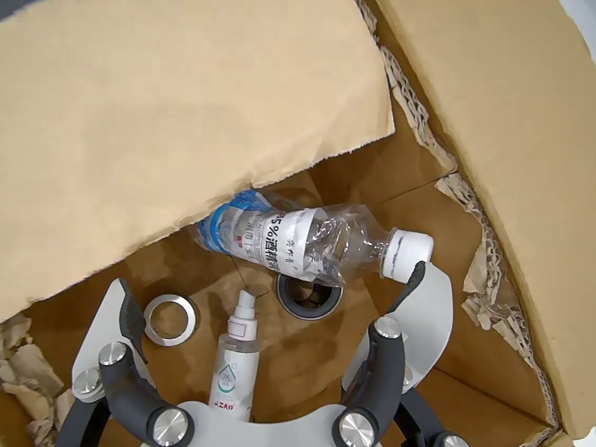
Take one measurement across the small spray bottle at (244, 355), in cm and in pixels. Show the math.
Actual size ≈ 3.6 cm
Edge pixels: (217, 351), (259, 358)
Size in the image = √((259 - 217)² + (358 - 351)²) = 43 px
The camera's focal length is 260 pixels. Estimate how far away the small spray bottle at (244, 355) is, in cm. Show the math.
Distance from the camera = focal length × actual size / size in the image = 260 × 3.6 / 43 = 21.8 cm
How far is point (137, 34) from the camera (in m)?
0.102
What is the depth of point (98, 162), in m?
0.103
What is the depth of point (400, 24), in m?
0.105
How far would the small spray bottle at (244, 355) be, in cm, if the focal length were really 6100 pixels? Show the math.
Distance from the camera = focal length × actual size / size in the image = 6100 × 3.6 / 43 = 510.7 cm
